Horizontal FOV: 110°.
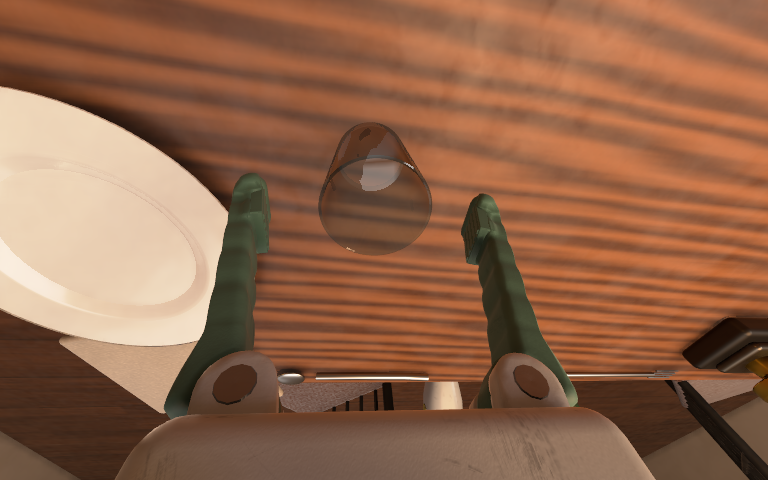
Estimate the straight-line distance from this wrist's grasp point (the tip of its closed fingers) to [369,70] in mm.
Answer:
114

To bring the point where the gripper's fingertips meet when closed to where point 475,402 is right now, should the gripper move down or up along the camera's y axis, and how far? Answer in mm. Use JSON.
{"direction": "down", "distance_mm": 75}

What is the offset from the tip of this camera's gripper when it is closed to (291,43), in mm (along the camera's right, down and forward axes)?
(-59, -120, 20)

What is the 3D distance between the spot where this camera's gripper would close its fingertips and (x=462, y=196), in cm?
13.8

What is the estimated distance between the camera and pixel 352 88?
0.215 meters

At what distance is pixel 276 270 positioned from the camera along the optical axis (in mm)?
318

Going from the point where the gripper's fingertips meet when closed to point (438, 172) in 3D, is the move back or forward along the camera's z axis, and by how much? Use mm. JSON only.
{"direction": "forward", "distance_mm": 86}

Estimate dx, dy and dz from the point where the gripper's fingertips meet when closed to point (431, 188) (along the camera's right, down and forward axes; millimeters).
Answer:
(56, -30, 95)

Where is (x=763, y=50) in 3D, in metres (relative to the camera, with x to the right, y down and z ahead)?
(0.310, -0.155, 0.221)

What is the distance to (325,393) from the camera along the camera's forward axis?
1057mm

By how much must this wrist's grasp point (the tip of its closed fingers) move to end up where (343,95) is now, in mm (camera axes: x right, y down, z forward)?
(-25, -94, 42)

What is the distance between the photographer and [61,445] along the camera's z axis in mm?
2200

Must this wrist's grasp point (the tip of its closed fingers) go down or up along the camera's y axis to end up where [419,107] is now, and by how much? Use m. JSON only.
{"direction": "up", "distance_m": 0.089}

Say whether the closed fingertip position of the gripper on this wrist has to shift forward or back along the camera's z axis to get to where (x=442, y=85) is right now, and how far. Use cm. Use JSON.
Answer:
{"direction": "forward", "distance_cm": 4.3}

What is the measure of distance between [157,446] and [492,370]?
0.079 m

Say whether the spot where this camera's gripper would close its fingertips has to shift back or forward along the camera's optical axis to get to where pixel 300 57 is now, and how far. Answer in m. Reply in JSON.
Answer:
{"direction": "forward", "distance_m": 0.026}

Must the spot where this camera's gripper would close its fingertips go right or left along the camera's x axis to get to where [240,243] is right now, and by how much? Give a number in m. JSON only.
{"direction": "left", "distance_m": 0.051}

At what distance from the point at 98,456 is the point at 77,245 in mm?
3586

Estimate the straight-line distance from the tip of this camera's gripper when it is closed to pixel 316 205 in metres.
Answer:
0.115

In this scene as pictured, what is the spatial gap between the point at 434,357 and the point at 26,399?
2906 millimetres
